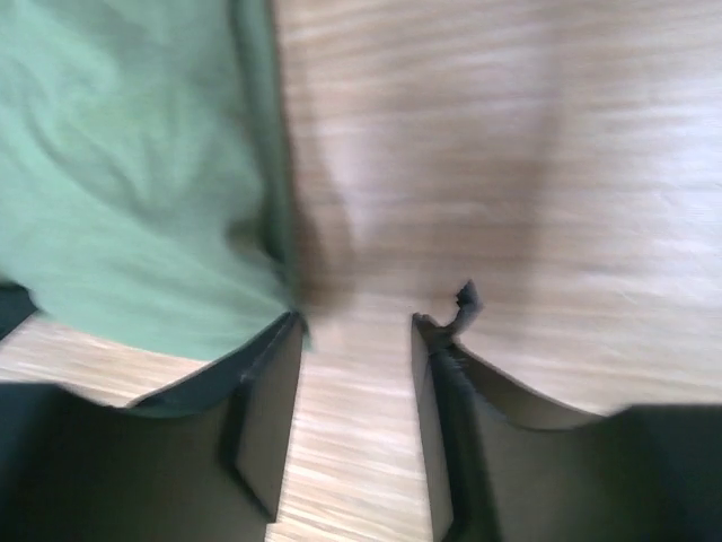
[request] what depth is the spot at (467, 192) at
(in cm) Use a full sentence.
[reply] The distance between the lens and the spot at (467, 192) is 13.3cm.
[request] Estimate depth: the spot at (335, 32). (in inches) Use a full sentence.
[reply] The distance from the camera to the spot at (335, 32) is 5.1in.
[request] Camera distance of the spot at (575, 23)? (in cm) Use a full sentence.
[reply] The spot at (575, 23) appears at a camera distance of 10.5cm.
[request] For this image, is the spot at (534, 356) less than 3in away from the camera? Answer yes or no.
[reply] No.
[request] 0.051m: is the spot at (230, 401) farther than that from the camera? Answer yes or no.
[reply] Yes.
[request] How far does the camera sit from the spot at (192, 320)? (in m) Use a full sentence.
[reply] The distance from the camera to the spot at (192, 320) is 0.203m.
